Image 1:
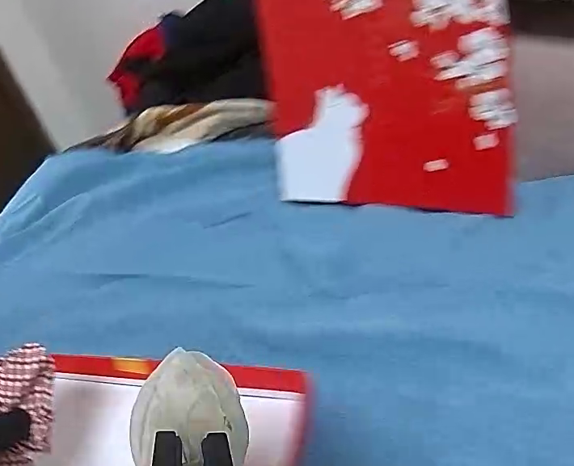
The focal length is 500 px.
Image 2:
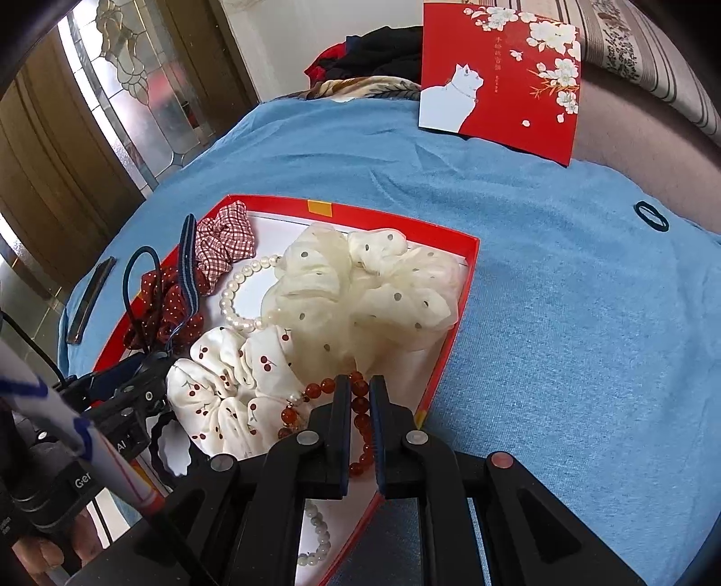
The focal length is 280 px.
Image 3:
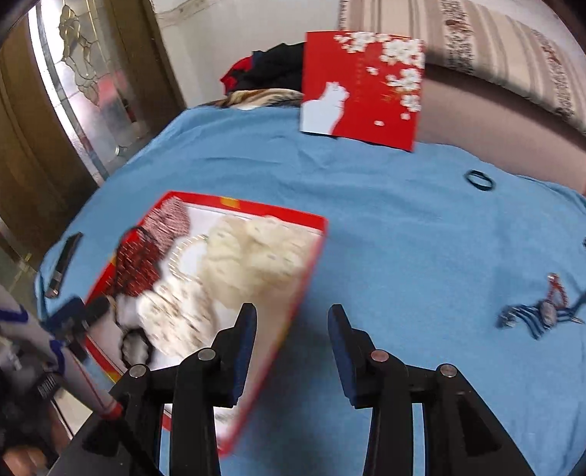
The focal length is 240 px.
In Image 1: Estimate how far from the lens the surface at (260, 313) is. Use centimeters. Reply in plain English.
In camera coordinates, the surface at (260, 313) has a depth of 38.6 centimetres.
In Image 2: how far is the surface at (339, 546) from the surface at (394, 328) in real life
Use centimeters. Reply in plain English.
The surface at (394, 328) and the surface at (339, 546) sit about 12.3 centimetres from each other.
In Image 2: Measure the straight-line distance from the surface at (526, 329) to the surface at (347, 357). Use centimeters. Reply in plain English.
The Euclidean distance from the surface at (526, 329) to the surface at (347, 357) measures 11.8 centimetres.
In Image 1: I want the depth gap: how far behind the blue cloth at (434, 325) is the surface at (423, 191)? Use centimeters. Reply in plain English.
Along the optical axis, the surface at (423, 191) is offset behind the blue cloth at (434, 325) by 11.8 centimetres.
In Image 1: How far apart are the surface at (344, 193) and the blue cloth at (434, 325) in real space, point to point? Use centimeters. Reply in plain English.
The distance from the surface at (344, 193) to the blue cloth at (434, 325) is 18.9 centimetres.
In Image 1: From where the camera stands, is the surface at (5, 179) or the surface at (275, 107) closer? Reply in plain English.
Comparing the surface at (5, 179) with the surface at (275, 107), the nearer to the camera is the surface at (275, 107).
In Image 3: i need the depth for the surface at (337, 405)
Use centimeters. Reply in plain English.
The camera is separated from the surface at (337, 405) by 16.0 centimetres.
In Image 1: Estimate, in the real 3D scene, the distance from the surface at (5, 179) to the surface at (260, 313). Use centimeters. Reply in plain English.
From the surface at (5, 179) to the surface at (260, 313) it is 95.5 centimetres.
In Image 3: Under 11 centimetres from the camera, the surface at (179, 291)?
No.
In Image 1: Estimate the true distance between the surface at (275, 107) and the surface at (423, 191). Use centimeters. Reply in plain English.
The distance from the surface at (275, 107) to the surface at (423, 191) is 16.4 centimetres.
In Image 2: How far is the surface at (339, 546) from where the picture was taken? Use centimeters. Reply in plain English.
Looking through the camera, the surface at (339, 546) is about 10.7 centimetres away.
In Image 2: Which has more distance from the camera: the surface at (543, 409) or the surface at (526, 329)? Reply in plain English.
Between the surface at (526, 329) and the surface at (543, 409), the object deeper in the scene is the surface at (526, 329).
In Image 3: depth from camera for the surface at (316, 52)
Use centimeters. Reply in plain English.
The distance between the lens and the surface at (316, 52) is 36.4 centimetres.
